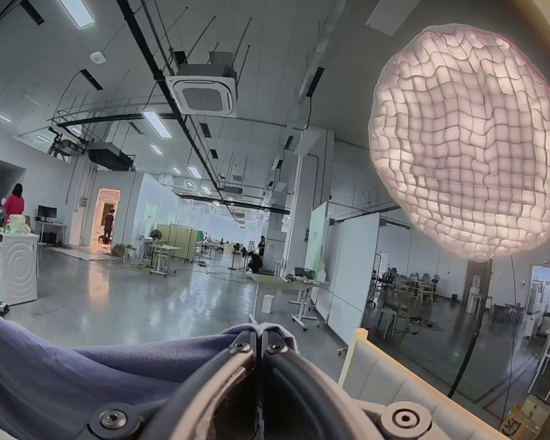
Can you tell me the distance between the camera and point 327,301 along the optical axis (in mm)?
3337

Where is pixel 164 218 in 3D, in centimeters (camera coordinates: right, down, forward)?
(-379.7, -13.1, 658.7)

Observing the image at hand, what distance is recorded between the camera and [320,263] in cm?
351.7

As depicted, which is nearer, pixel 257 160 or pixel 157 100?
pixel 157 100

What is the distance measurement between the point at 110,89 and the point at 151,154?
3.122 meters

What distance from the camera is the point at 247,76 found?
14.054 feet

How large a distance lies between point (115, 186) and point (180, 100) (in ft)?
16.095

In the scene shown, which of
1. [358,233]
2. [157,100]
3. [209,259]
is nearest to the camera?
[358,233]

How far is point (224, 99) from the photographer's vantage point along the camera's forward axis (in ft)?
9.185

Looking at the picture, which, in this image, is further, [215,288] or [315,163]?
[315,163]

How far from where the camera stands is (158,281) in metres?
3.989

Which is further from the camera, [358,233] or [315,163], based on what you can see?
[315,163]

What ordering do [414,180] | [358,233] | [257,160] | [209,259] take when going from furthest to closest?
[257,160], [209,259], [358,233], [414,180]

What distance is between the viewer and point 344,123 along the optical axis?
5.446 metres

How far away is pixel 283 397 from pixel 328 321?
137.90 inches

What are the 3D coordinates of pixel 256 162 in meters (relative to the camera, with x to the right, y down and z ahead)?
(-0.657, -2.133, 7.493)

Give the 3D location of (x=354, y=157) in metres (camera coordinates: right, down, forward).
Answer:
(2.710, -2.160, 6.676)

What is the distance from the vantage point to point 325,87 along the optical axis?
4.267m

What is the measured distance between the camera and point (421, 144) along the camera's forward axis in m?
0.609

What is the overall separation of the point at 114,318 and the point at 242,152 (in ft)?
20.959

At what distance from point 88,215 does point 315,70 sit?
25.430 ft

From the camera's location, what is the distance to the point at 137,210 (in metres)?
5.721

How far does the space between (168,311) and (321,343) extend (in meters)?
2.260
